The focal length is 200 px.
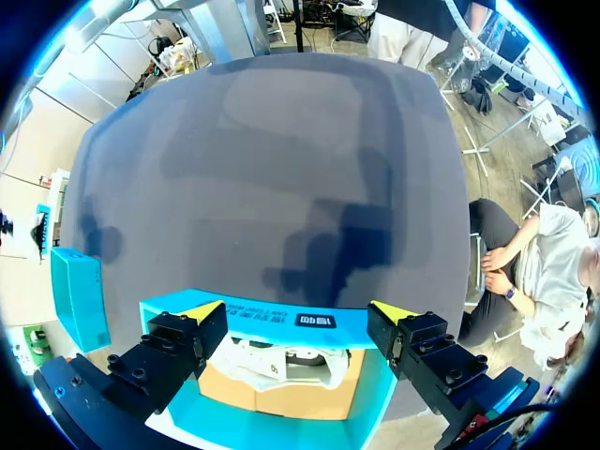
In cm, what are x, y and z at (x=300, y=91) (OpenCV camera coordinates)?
(0.5, -32.2, 38.1)

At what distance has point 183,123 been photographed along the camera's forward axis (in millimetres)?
401

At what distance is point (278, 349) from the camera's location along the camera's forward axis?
23.2 centimetres

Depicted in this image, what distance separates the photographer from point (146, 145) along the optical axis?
16.05 inches

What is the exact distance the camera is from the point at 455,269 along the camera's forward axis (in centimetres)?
31.4

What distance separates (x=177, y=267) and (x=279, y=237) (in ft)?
0.766

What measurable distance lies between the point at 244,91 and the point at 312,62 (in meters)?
0.203

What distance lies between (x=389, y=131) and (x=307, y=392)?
573mm

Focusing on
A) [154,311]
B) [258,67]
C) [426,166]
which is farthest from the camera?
[258,67]

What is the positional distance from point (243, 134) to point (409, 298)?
47.2cm

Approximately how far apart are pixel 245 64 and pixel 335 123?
0.348 m

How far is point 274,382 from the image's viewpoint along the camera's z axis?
22.0 cm

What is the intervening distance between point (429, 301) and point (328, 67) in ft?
1.960

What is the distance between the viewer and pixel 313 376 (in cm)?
23.5

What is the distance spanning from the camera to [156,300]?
0.789ft

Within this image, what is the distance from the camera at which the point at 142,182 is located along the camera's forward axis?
0.394 m

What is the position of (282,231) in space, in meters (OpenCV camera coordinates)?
(-0.028, 0.003, 0.350)

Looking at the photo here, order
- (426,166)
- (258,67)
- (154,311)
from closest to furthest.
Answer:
(154,311) < (426,166) < (258,67)

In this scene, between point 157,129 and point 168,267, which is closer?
point 168,267

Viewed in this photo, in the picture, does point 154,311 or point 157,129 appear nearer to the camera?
point 154,311

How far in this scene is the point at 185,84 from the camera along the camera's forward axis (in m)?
0.423

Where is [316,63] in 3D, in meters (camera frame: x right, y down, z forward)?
(0.048, -0.445, 0.390)
